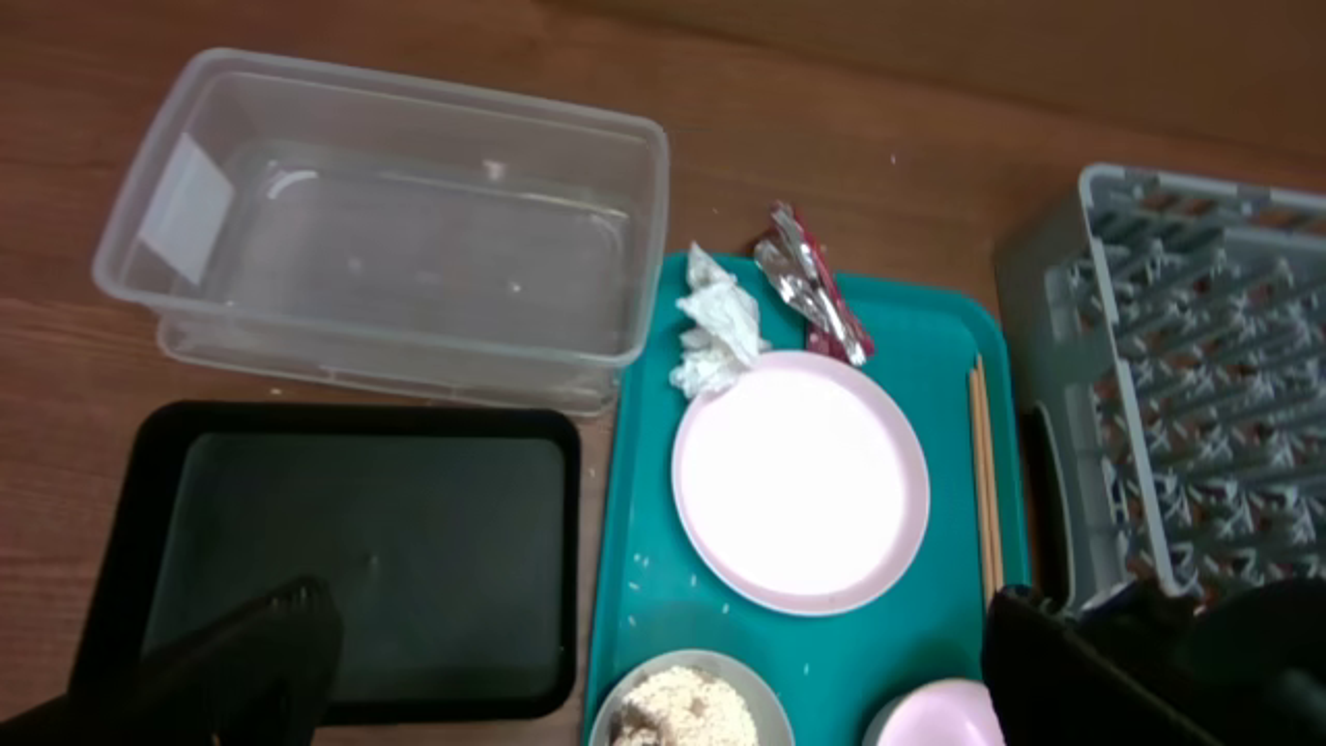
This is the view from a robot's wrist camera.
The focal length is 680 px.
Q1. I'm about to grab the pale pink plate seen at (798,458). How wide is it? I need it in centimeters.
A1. To fit around the pale pink plate seen at (798,458), the fingers should spread 18.2 cm.

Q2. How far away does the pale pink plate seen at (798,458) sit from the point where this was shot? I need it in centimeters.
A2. The camera is separated from the pale pink plate seen at (798,458) by 49.4 cm.

